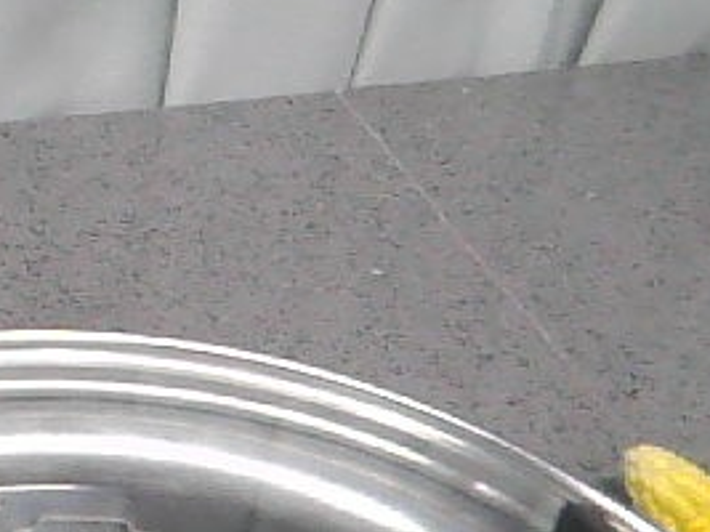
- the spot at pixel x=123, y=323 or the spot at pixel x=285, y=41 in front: the spot at pixel x=123, y=323
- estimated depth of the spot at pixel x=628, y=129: 0.63 metres
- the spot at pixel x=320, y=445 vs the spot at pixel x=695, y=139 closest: the spot at pixel x=320, y=445
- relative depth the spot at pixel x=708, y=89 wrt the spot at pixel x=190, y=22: 0.13 metres
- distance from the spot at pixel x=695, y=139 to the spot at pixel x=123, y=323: 0.31 metres
